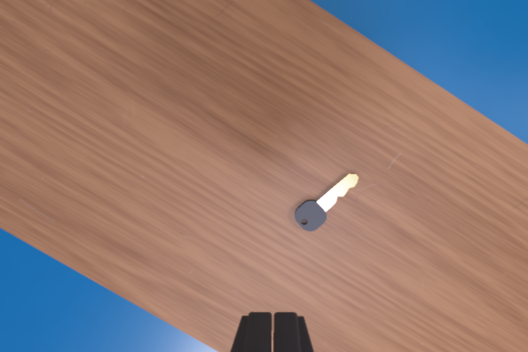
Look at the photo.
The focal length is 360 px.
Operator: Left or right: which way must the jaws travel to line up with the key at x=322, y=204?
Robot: right
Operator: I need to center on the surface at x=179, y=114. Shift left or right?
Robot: left
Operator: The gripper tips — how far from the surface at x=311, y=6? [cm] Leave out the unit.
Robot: 17.6
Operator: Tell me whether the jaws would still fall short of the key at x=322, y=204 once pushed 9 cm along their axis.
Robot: Yes.
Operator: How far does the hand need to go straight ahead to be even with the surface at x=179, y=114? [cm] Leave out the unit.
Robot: 12.1
